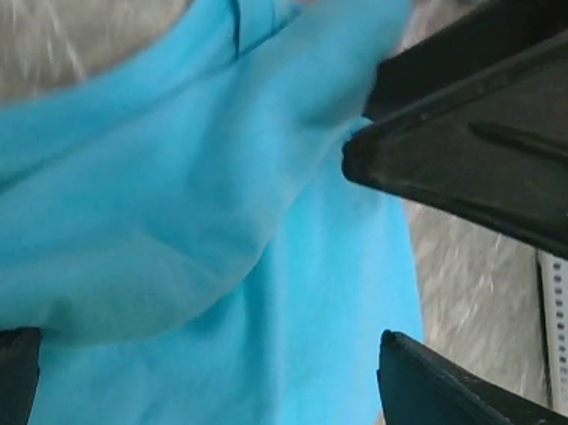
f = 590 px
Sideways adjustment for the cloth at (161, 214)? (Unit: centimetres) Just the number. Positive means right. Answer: -1.8
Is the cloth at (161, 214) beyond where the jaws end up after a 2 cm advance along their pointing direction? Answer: yes
